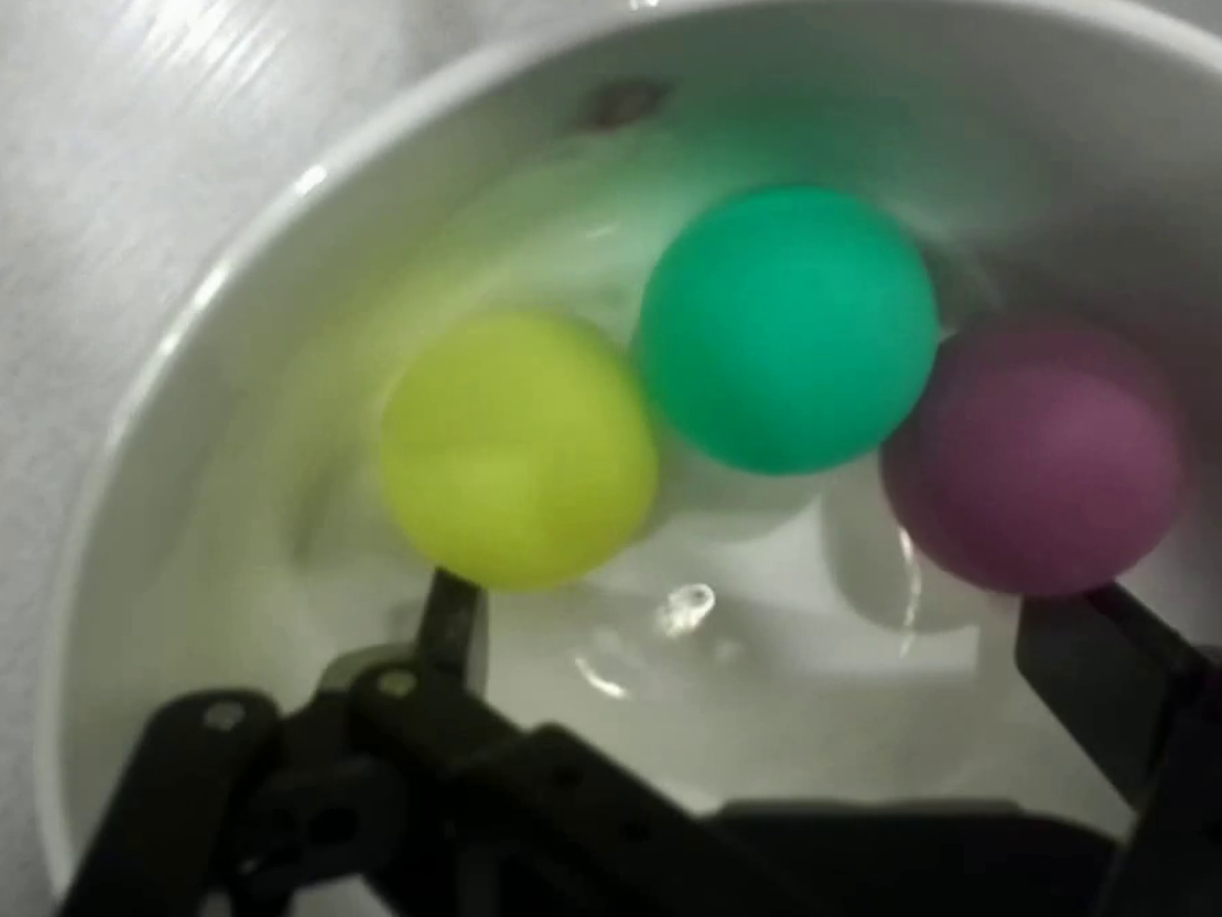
### Is the green ball @ (790, 331) small enough across to fit a 2.8 cm opening?
Nope.

### Of the white bowl @ (137, 424) and the pinkish-purple ball @ (1032, 457), which is a longer way from the camera?
The pinkish-purple ball.

### Tell me the distance from the viewpoint to the green ball @ (790, 331).
12.5 cm.

